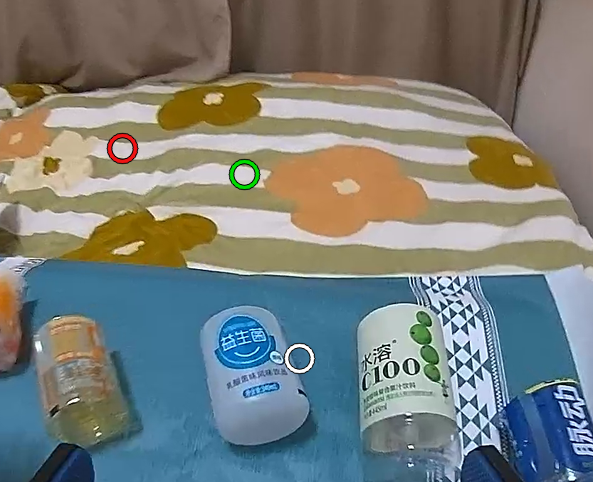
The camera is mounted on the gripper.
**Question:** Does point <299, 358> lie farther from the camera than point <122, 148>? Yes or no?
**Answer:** No.

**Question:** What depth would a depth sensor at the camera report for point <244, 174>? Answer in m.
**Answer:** It's about 0.840 m away.

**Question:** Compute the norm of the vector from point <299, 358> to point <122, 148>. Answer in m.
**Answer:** roughly 0.810 m

